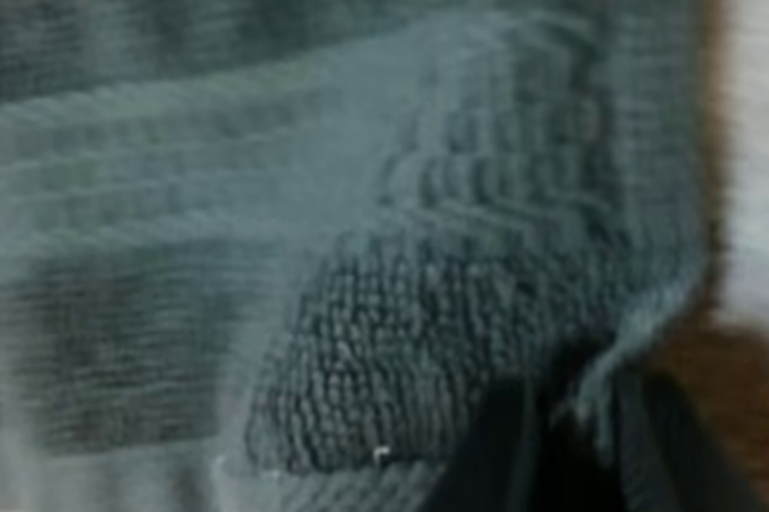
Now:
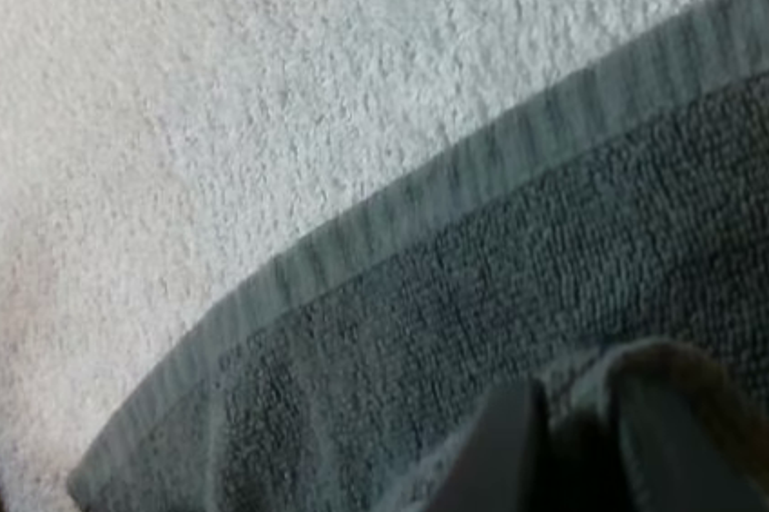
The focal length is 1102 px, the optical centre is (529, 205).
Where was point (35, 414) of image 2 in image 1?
out of view
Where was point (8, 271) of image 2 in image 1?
out of view
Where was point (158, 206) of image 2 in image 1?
out of view
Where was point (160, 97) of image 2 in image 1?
out of view
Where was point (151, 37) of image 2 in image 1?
out of view
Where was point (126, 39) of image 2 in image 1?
out of view
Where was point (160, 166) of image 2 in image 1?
out of view
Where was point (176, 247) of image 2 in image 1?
out of view
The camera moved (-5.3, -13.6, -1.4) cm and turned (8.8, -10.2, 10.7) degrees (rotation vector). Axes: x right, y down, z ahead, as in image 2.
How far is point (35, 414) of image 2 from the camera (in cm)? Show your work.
In image 1: out of view, so can't triangulate
Depth by eye ≈ 35.7 cm
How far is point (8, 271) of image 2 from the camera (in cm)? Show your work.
In image 1: out of view, so can't triangulate
Depth by eye ≈ 36.0 cm
